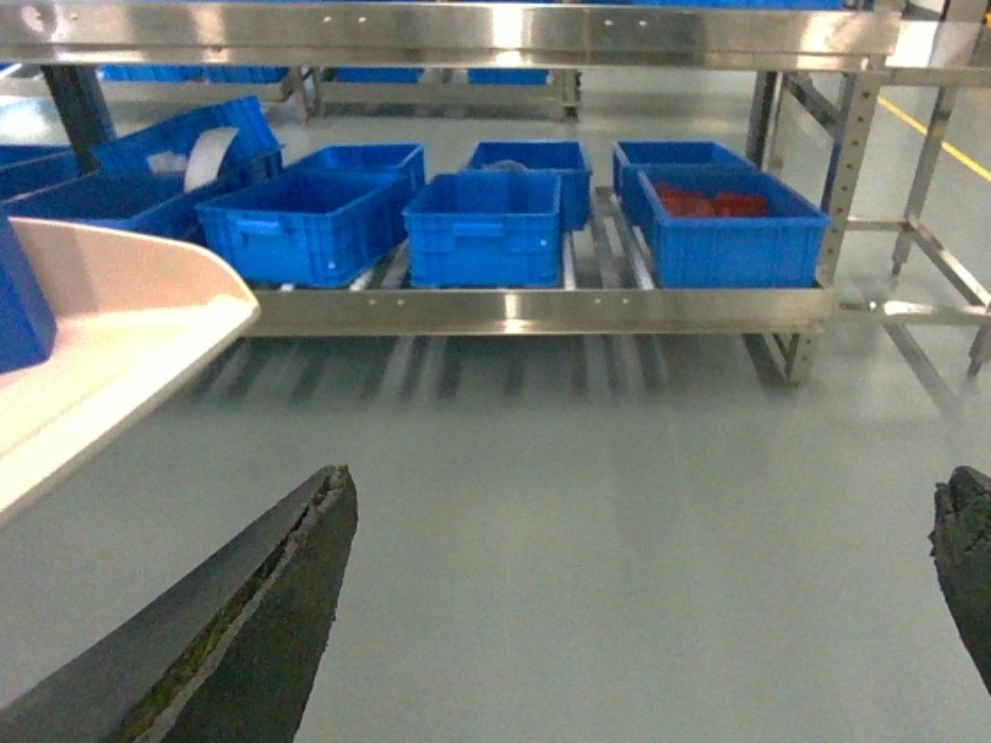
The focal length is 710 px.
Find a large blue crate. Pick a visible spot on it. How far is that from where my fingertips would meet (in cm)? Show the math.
Where the fingertips would meet: pixel (639, 495), depth ~ 10.1 cm
Large blue crate: pixel (483, 226), depth ~ 143.5 cm
Forward = object depth - fingertip depth = 143.5 - 10.1 = 133.4 cm
Right of the fingertips ~ -20.0 cm
Down from the fingertips ~ -24.6 cm
Distance = sqrt(forward**2 + right**2 + down**2) = sqrt(133.4**2 + (-20.0)**2 + (-24.6)**2) = 137.1 cm
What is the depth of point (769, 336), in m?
1.99
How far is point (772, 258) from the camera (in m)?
1.47
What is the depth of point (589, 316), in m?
1.47
